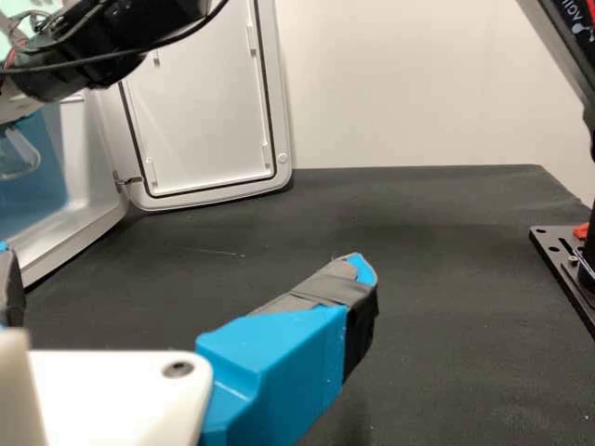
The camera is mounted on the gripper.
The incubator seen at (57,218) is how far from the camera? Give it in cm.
It's roughly 61.1 centimeters from the lens.
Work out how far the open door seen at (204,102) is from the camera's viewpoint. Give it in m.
I'd say 0.645 meters.
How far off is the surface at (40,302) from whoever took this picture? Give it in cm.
It's about 45.2 centimeters away.
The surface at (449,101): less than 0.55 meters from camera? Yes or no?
No
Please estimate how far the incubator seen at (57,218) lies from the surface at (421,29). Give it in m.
They're about 0.645 meters apart.
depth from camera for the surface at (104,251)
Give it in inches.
21.9 inches.
